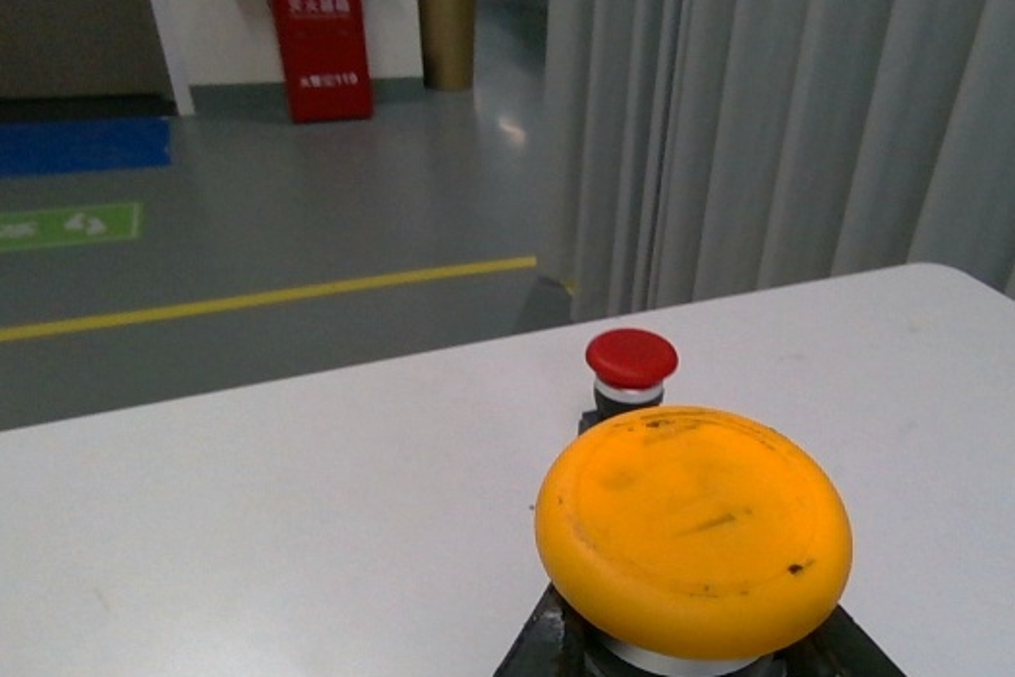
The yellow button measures 1.4 in across.
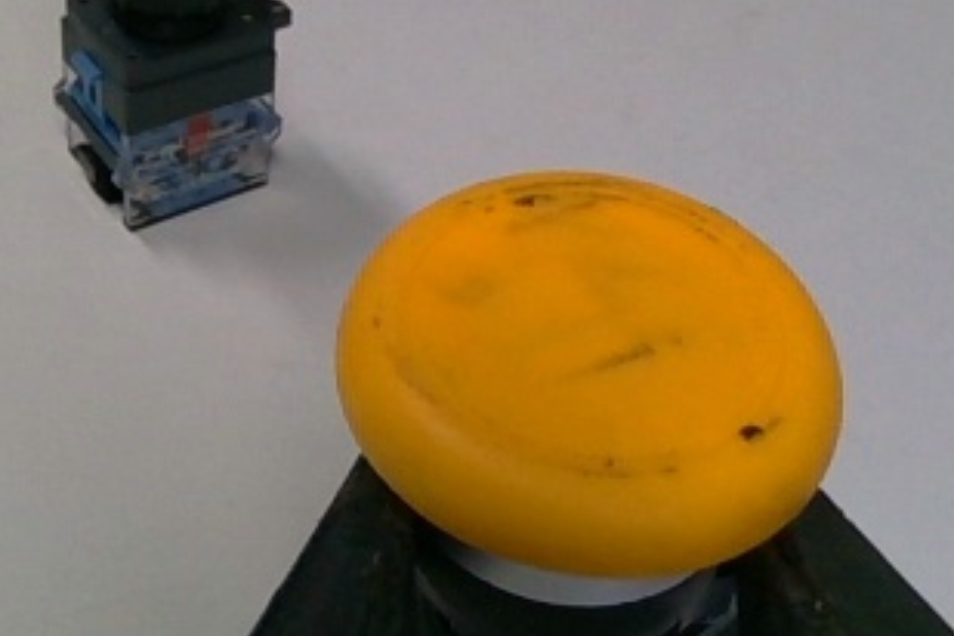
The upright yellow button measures 1.4 in across.
